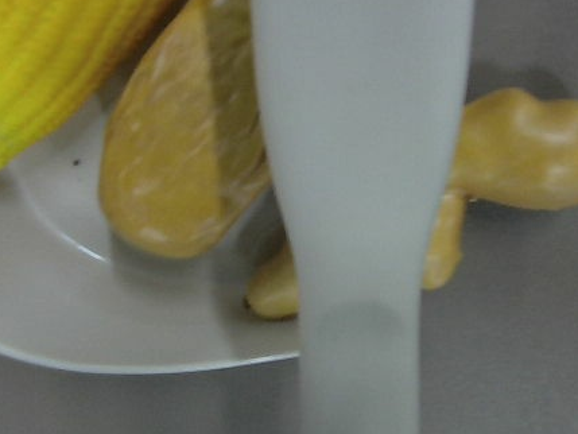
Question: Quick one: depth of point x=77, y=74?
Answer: 0.215 meters

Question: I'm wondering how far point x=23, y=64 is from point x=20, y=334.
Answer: 0.092 meters

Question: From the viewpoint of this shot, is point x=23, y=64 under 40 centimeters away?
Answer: yep

